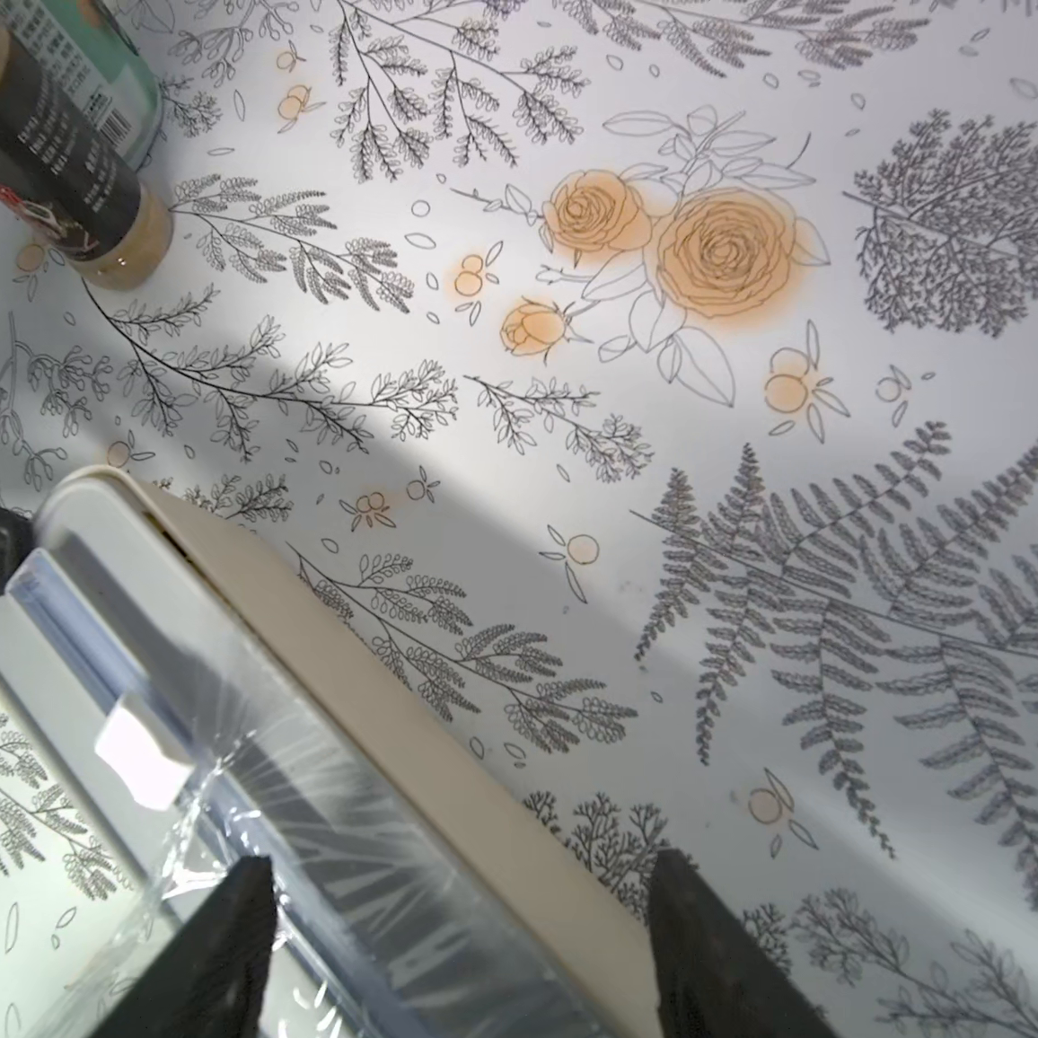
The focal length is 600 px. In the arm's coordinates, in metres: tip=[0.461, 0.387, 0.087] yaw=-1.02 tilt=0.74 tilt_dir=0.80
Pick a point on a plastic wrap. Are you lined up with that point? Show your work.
Plastic wrap: pixel (325, 841)
Spot straight below the gripper: (458, 882)
Gap right in the picture ~ -0.022 m
Gap up in the picture ~ 0.006 m
Picture right, in the arm's axes = (cos(yaw), sin(yaw)) = (cos(-1.02), sin(-1.02)) = (0.523, -0.852)
Picture up, in the arm's axes = (-sin(yaw), cos(yaw)) = (0.852, 0.523)
Move = gap right * picture right + gap up * picture up = -0.022 * (0.523, -0.852) + 0.006 * (0.852, 0.523) = (-0.006, 0.022) m
Goal = tip + move = (0.461, 0.387) + (-0.006, 0.022) = (0.455, 0.409) m
Length of the move = sqrt((-0.006)**2 + 0.022**2) = 0.023 m
Lined up (within 0.02 m)? 0.023 >= 0.02, so no
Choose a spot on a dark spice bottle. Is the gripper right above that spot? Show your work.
Dark spice bottle: pixel (30, 120)
Spot straight below the gripper: (458, 882)
Gap right in the picture ~ -0.124 m
Gap up in the picture ~ 0.173 m
Picture right, in the arm's axes = (cos(yaw), sin(yaw)) = (cos(-1.02), sin(-1.02)) = (0.523, -0.852)
Picture up, in the arm's axes = (-sin(yaw), cos(yaw)) = (0.852, 0.523)
Move = gap right * picture right + gap up * picture up = -0.124 * (0.523, -0.852) + 0.173 * (0.852, 0.523) = (0.083, 0.196) m
Goal = tip + move = (0.461, 0.387) + (0.083, 0.196) = (0.544, 0.583) m
Length of the move = sqrt(0.083**2 + 0.196**2) = 0.213 m
Lined up (within 0.02 m)? 0.213 >= 0.02, so no
